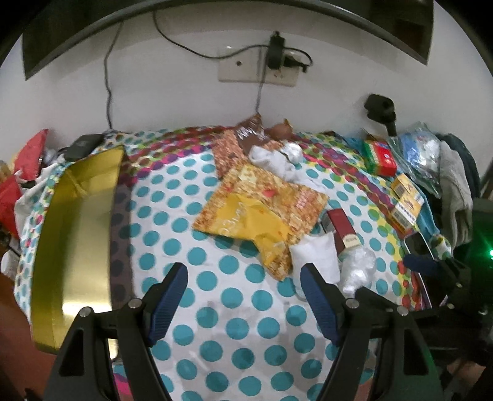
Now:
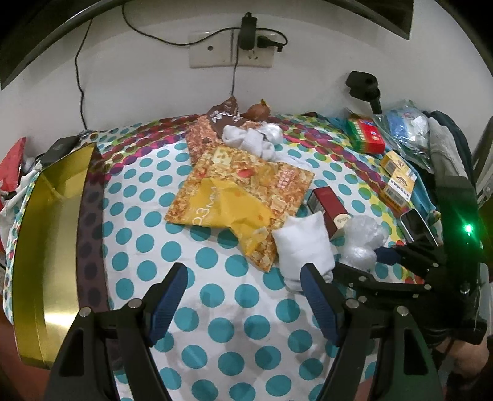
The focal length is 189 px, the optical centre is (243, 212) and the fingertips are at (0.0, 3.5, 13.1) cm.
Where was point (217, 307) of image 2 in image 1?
[235, 308]
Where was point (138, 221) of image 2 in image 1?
[166, 226]
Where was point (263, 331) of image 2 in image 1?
[273, 332]
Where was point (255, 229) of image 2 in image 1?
[275, 242]
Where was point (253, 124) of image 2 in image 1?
[277, 144]
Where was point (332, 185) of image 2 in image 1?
[344, 206]
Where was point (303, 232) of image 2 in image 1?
[315, 249]
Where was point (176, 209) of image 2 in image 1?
[203, 219]
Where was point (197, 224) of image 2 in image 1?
[224, 234]
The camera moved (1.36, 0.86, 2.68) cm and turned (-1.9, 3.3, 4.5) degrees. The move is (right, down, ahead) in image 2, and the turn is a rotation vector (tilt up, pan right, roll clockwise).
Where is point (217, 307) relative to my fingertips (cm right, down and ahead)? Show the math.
Match in image 1: (235, 308)
Lens distortion: too large to triangulate
Depth ~ 16.4 cm
Right of the camera ~ -2.5 cm
Down from the camera ~ 9.0 cm
Offset = (right, down, depth) - fingertips = (-2.5, 9.0, 16.4) - (0.0, 3.5, 13.1) = (-2.5, 5.5, 3.3) cm
Between the fingers? no
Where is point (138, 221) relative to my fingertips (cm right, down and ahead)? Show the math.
Match in image 1: (166, 226)
Lens distortion: too large to triangulate
Depth ~ 21.6 cm
Right of the camera ~ -13.4 cm
Down from the camera ~ 1.1 cm
Offset = (right, down, depth) - fingertips = (-13.4, 1.1, 21.6) - (0.0, 3.5, 13.1) = (-13.4, -2.4, 8.5) cm
Between the fingers? no
